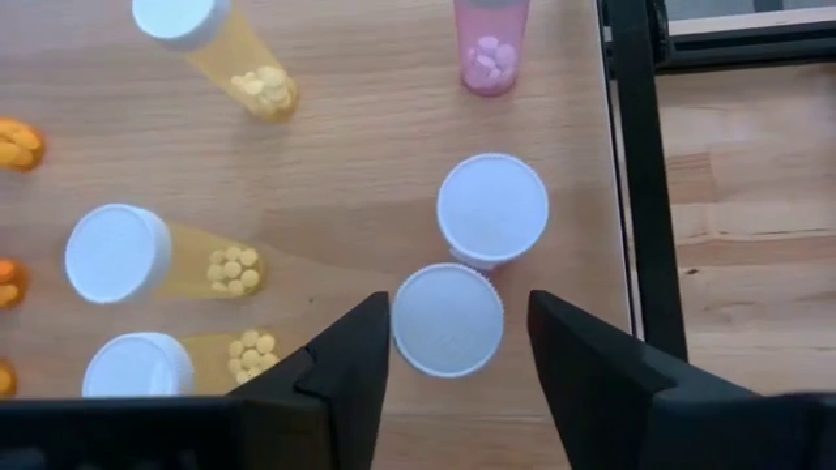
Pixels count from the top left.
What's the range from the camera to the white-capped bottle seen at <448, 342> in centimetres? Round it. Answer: 10 centimetres
